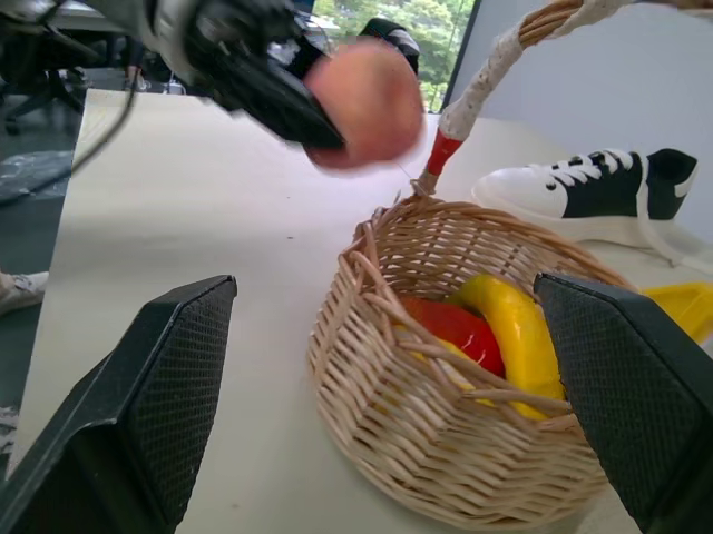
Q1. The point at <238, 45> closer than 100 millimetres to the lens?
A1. Nope.

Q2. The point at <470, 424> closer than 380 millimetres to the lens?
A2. Yep.

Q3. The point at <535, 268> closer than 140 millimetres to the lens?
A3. Nope.

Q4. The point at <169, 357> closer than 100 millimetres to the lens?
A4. Yep.

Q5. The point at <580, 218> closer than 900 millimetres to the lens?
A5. Yep.

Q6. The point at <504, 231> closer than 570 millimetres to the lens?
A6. Yep.

